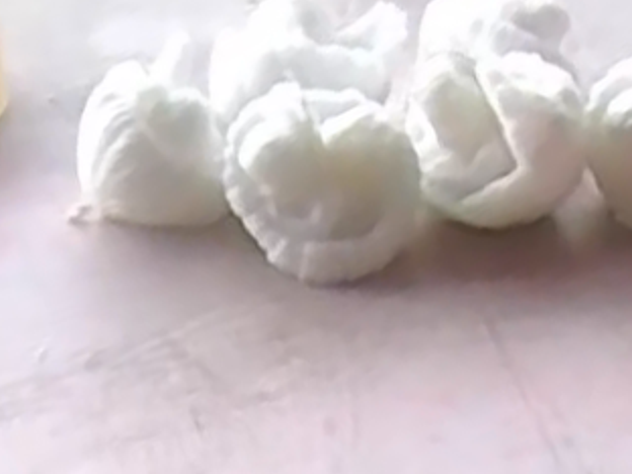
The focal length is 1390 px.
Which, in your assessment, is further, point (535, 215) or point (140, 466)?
point (535, 215)

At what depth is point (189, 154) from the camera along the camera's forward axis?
0.530m

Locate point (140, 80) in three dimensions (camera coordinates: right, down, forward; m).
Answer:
(-0.068, -0.061, 0.537)

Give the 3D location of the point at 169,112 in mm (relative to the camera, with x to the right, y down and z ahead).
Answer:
(-56, -48, 531)

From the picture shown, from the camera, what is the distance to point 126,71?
54.1 centimetres

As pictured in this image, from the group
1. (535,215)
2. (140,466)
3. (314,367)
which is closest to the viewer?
(140,466)

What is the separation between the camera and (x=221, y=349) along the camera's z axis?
489mm

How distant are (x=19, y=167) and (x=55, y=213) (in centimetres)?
5.0

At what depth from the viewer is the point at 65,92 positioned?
67.9 centimetres

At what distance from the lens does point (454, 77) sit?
1.715 feet

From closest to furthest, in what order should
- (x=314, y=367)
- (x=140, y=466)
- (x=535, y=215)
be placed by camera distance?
(x=140, y=466) → (x=314, y=367) → (x=535, y=215)

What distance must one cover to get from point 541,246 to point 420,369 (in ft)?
0.292

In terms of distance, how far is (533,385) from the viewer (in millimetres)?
471

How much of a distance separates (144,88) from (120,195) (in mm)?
43

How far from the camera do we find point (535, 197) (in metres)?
0.529

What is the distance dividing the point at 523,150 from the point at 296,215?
8.5 centimetres

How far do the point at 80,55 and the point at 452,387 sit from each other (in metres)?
0.322

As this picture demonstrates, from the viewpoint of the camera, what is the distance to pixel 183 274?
0.533 meters

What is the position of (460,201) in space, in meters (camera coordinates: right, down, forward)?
(0.053, -0.013, 0.525)

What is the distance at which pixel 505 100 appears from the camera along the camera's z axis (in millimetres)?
500

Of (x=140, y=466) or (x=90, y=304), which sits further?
(x=90, y=304)

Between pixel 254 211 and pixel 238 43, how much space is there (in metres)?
0.097
